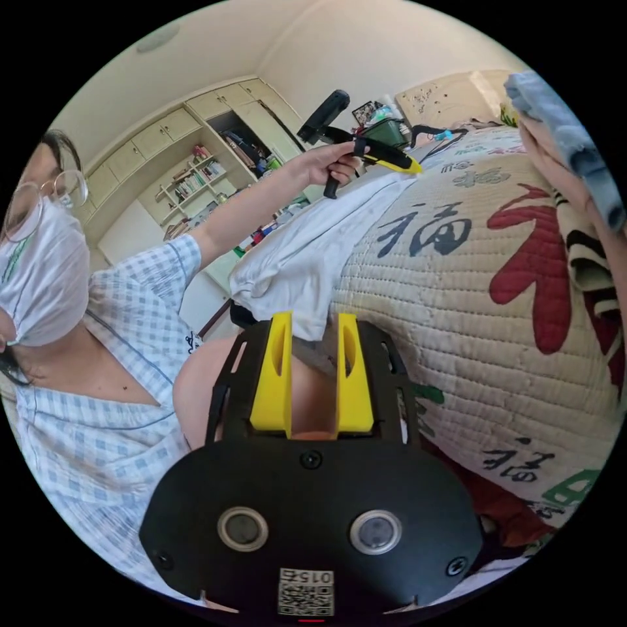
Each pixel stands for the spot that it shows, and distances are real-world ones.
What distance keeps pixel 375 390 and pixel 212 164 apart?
2967 millimetres

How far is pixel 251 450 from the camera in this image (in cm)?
4.5

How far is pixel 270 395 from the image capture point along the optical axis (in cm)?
6.8

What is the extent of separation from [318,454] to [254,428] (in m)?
0.027

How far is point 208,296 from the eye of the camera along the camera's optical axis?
230.0 cm

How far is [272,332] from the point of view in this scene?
0.322 ft

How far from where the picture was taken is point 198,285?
218.8 centimetres

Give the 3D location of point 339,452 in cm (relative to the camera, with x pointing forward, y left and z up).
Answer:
(4.5, -0.8, -3.9)

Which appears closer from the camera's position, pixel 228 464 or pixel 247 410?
pixel 228 464

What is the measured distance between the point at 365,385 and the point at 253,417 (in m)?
0.046

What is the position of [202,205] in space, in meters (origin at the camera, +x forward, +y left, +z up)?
(1.894, 1.422, 1.460)

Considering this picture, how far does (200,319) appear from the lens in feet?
7.607

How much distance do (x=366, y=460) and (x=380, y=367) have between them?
43mm

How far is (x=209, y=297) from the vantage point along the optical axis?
2.316 meters

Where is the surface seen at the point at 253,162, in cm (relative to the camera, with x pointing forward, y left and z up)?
(168.7, 69.0, 184.8)

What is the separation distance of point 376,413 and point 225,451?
5.4 cm

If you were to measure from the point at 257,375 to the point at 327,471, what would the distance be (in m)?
0.048

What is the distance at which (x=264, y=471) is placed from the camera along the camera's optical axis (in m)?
0.041

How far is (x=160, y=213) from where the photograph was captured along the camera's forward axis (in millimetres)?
1678
